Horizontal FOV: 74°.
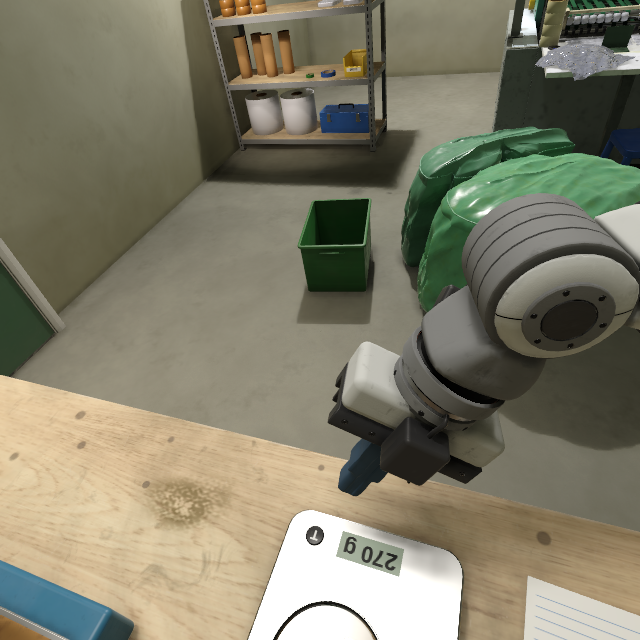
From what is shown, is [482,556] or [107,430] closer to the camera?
[482,556]

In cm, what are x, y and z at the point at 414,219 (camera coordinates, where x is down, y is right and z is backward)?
(-46.7, 43.9, -196.4)

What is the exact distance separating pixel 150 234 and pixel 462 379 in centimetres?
289.8

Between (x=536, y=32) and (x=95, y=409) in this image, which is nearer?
(x=95, y=409)

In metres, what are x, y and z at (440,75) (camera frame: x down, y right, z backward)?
(-2.671, 1.316, -4.618)

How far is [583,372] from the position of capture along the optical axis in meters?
1.60

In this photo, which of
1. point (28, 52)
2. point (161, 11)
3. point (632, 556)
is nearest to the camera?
point (632, 556)

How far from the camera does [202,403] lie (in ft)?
5.63

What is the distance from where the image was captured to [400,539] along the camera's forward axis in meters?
0.40

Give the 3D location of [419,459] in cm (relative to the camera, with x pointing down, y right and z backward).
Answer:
(8.6, 6.2, -26.2)

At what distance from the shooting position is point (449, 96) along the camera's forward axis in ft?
13.39

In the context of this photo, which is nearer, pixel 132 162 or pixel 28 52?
pixel 28 52

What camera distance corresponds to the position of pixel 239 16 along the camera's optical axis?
118.73 inches

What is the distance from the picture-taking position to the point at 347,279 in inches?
81.30

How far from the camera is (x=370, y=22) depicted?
2.76 meters

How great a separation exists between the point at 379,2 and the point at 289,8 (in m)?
0.64

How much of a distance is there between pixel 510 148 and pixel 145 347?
1883 millimetres

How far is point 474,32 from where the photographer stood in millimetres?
4291

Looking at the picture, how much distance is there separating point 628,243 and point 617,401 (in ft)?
5.30

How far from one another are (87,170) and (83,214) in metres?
0.24

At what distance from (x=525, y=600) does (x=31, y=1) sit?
2.76 metres

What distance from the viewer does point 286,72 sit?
10.983ft

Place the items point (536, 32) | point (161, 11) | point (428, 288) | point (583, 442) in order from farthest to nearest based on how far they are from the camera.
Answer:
point (161, 11), point (536, 32), point (428, 288), point (583, 442)
